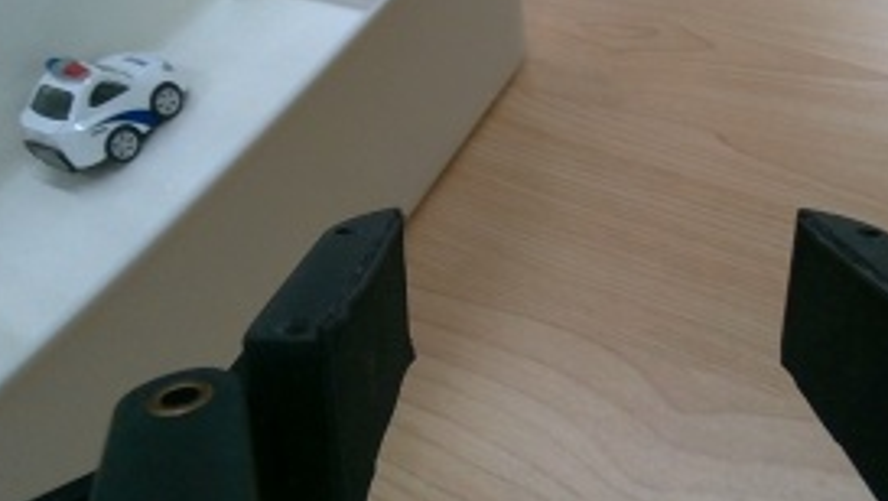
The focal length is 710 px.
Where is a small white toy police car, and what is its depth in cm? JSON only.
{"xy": [102, 102], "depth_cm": 28.8}
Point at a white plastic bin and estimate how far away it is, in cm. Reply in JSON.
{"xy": [50, 284], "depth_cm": 26.9}
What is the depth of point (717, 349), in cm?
21.8
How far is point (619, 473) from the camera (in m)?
0.200
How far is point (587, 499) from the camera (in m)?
0.196
